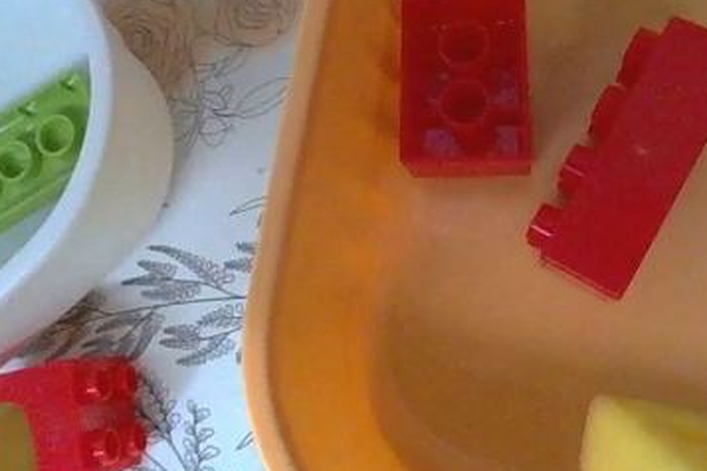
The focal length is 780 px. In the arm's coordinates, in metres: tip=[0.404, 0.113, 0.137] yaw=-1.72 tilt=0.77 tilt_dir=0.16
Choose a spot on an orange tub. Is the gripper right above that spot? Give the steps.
Orange tub: pixel (294, 264)
Going straight down, the gripper lands at: (431, 403)
Gap right in the image ~ -0.020 m
Gap up in the image ~ 0.030 m
Image right, in the arm's axes = (cos(yaw), sin(yaw)) = (cos(-1.72), sin(-1.72)) = (-0.149, -0.989)
Image up, in the arm's axes = (-sin(yaw), cos(yaw)) = (0.989, -0.149)
Move = gap right * image right + gap up * image up = -0.020 * (-0.149, -0.989) + 0.030 * (0.989, -0.149) = (0.033, 0.015) m
Goal = tip + move = (0.404, 0.113) + (0.033, 0.015) = (0.437, 0.128) m
Length of the move = sqrt(0.033**2 + 0.015**2) = 0.036 m
Lined up (within 0.02 m)? 0.036 >= 0.02, so no
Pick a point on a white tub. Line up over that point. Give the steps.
White tub: pixel (115, 127)
Going straight down, the gripper lands at: (431, 403)
Gap right in the image ~ -0.062 m
Gap up in the image ~ 0.063 m
Image right, in the arm's axes = (cos(yaw), sin(yaw)) = (cos(-1.72), sin(-1.72)) = (-0.149, -0.989)
Image up, in the arm's axes = (-sin(yaw), cos(yaw)) = (0.989, -0.149)
Move = gap right * image right + gap up * image up = -0.062 * (-0.149, -0.989) + 0.063 * (0.989, -0.149) = (0.072, 0.052) m
Goal = tip + move = (0.404, 0.113) + (0.072, 0.052) = (0.476, 0.165) m
Length of the move = sqrt(0.072**2 + 0.052**2) = 0.089 m
Lined up before moving (within 0.02 m)? 0.089 >= 0.02, so no
